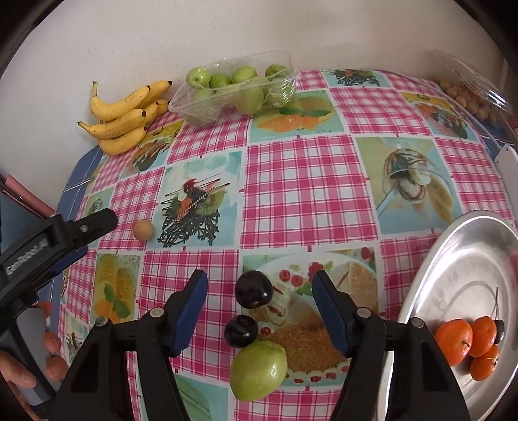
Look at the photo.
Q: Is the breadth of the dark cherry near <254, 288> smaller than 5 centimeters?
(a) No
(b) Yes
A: (b)
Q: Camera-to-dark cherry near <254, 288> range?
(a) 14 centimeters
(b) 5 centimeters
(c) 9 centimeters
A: (a)
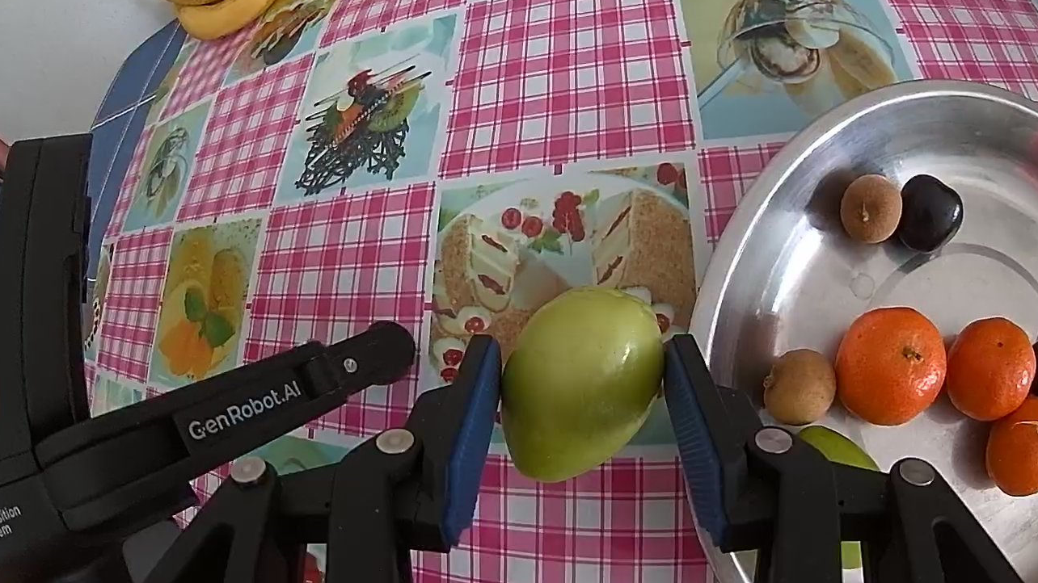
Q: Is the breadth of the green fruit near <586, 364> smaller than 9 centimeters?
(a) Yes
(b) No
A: (a)
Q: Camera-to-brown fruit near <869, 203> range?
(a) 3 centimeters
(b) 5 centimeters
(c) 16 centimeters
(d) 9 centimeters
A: (c)
